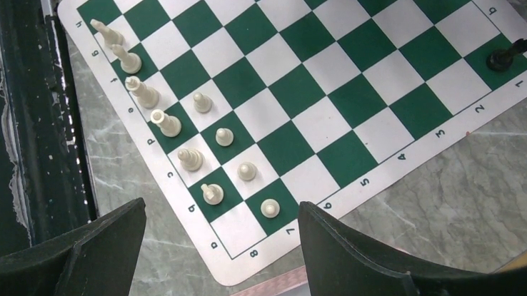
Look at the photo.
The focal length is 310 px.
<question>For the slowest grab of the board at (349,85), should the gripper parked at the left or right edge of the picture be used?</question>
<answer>left</answer>
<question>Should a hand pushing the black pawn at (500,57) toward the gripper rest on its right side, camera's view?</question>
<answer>yes</answer>
